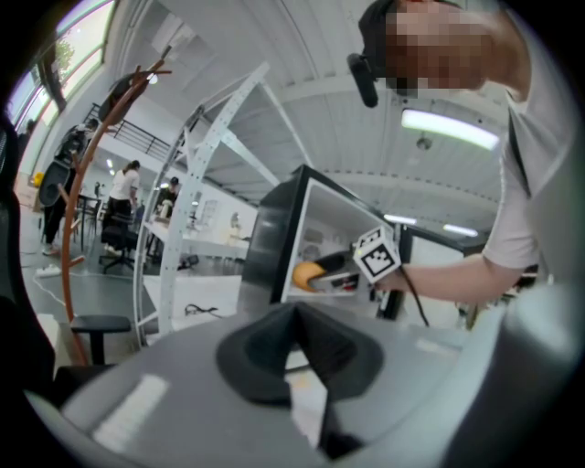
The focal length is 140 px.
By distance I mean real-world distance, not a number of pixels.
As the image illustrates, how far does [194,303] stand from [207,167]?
75.5cm

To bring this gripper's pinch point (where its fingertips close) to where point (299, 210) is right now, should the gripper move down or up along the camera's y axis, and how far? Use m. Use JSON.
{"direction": "up", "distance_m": 0.095}

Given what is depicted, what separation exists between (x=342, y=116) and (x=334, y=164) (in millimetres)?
1094

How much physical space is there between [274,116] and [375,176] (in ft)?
8.122

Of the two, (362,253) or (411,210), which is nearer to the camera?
(362,253)

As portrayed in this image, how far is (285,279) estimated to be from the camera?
234 millimetres

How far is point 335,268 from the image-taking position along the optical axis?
1.141 feet

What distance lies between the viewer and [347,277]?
26.1 cm

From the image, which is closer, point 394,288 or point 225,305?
point 394,288

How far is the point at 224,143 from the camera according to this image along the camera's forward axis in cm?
43.0

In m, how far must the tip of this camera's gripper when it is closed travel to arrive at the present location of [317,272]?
0.207

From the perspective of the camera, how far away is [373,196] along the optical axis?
3.216 m

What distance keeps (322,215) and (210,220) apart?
4.538 m

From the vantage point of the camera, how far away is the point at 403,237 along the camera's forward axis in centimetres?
38.7

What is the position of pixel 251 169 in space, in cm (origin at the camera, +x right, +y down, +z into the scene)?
(-20.4, -31.3, 61.5)

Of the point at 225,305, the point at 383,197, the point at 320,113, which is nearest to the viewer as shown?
the point at 225,305

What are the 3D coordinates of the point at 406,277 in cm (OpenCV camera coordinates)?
(23.4, 9.1, 23.3)

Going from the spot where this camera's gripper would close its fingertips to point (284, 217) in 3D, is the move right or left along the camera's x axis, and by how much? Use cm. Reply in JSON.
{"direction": "left", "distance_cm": 2.6}

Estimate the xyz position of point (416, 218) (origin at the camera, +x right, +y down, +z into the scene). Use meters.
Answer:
(3.805, -0.471, 3.448)

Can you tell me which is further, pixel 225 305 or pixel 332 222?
pixel 225 305

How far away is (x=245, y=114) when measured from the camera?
2.281ft

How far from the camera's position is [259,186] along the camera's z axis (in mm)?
860

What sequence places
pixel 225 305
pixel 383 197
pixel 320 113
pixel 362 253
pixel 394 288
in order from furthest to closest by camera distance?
1. pixel 383 197
2. pixel 320 113
3. pixel 225 305
4. pixel 394 288
5. pixel 362 253

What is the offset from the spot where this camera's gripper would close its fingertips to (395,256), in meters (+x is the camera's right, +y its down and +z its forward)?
(0.172, -0.013, 0.102)

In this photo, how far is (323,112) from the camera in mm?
1441

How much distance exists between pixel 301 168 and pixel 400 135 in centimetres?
219.7

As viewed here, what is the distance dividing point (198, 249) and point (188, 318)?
260 millimetres
